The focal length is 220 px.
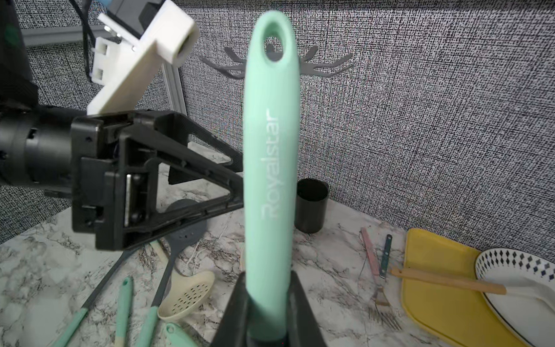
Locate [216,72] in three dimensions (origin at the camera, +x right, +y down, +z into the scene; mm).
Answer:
(-202, -312, 704)

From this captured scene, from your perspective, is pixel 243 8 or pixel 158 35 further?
pixel 243 8

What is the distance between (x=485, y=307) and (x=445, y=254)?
99 mm

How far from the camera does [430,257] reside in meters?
0.503

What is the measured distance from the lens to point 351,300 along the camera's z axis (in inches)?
17.40

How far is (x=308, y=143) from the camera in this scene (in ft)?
2.120

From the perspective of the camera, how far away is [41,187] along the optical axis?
136 mm

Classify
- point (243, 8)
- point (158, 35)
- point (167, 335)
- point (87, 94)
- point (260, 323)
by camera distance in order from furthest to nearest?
1. point (87, 94)
2. point (243, 8)
3. point (167, 335)
4. point (158, 35)
5. point (260, 323)

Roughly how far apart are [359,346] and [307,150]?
0.432 metres

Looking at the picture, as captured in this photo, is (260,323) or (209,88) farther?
(209,88)

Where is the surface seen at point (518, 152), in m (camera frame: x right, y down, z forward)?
(0.435, -0.037, 0.417)

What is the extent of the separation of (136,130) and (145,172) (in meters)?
0.023

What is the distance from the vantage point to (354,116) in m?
0.542

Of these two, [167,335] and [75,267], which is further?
[75,267]

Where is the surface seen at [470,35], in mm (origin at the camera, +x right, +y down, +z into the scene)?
(324, -217, 372)

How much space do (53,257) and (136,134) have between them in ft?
1.951

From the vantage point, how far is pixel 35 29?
46.5 centimetres

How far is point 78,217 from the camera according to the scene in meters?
0.119

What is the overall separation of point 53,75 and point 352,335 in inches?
34.46

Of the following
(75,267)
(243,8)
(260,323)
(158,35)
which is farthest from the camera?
(243,8)

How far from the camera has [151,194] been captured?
132 millimetres

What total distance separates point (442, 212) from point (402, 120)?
226 millimetres

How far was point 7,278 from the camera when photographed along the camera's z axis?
1.459ft
